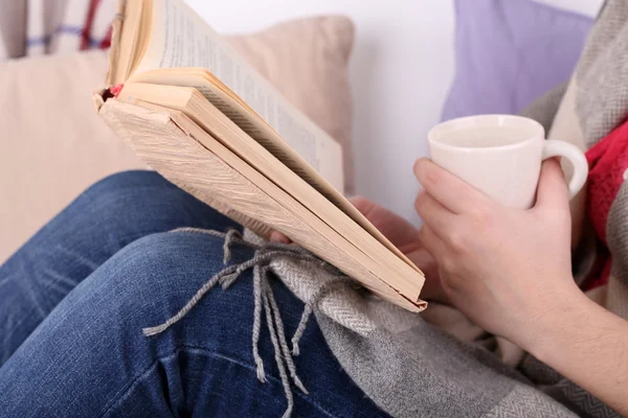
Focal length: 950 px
The spot at [619, 229] is at a depth of 28.1 inches.
Of the spot at [282, 311] and the spot at [99, 252], nearest the camera position is the spot at [282, 311].
The camera is separated from the white mug by 24.2 inches.
The spot at [556, 326] lies at roughly 25.4 inches from the camera.
